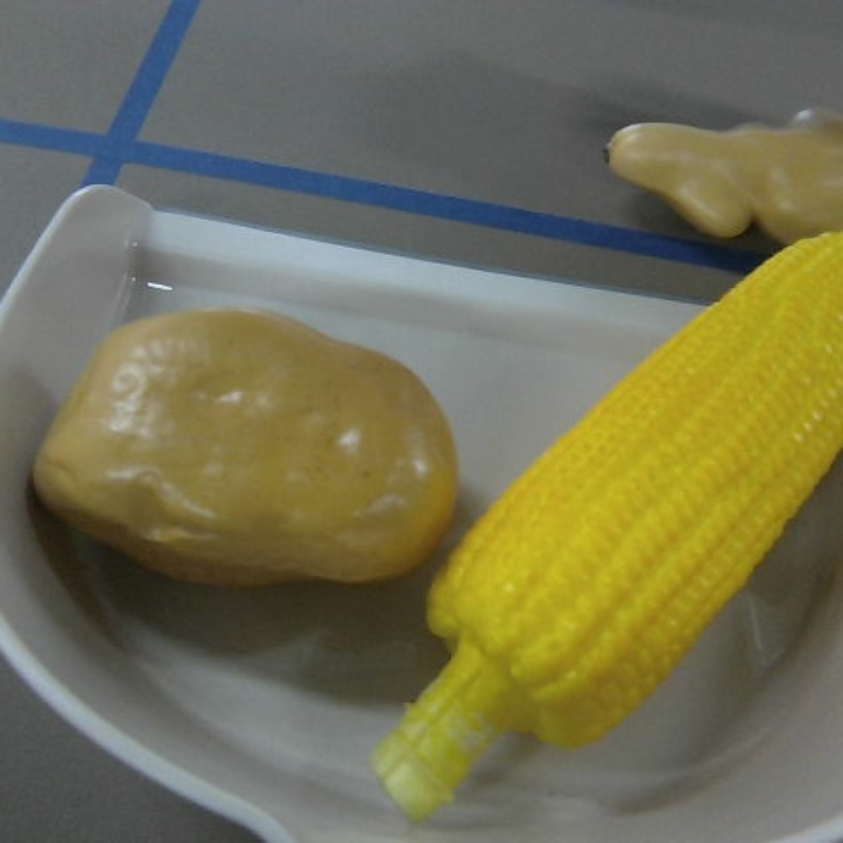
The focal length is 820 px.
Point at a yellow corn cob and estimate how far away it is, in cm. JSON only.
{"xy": [598, 569], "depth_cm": 16.2}
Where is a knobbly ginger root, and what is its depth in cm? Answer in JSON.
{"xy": [803, 176], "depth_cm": 24.9}
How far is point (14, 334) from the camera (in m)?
0.199
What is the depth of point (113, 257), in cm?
24.1
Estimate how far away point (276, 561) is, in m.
0.171
